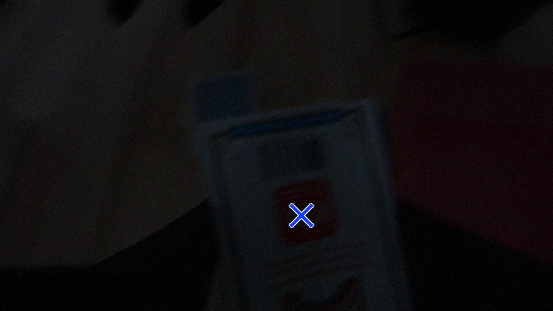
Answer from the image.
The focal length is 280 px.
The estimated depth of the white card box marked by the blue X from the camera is 9.1 centimeters.
